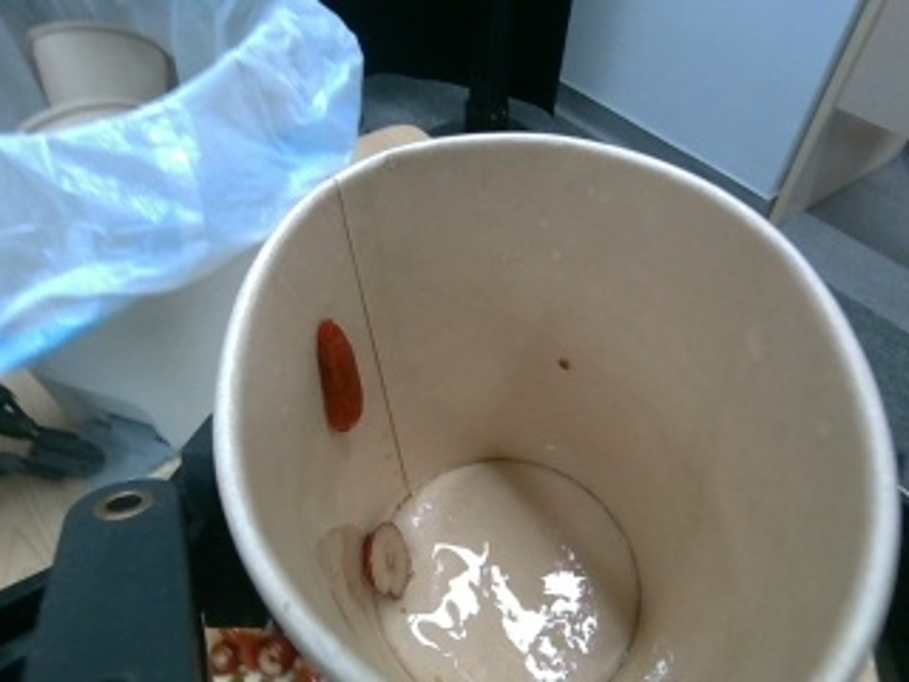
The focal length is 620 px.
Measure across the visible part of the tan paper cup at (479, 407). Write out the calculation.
Actual span ≈ 7.4 cm
Opposite edges: (217, 406), (881, 410)
Span in the image = √((881 - 217)² + (410 - 406)²) = 664 px
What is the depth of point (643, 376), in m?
0.12
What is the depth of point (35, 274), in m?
0.24
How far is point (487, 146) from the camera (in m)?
0.10
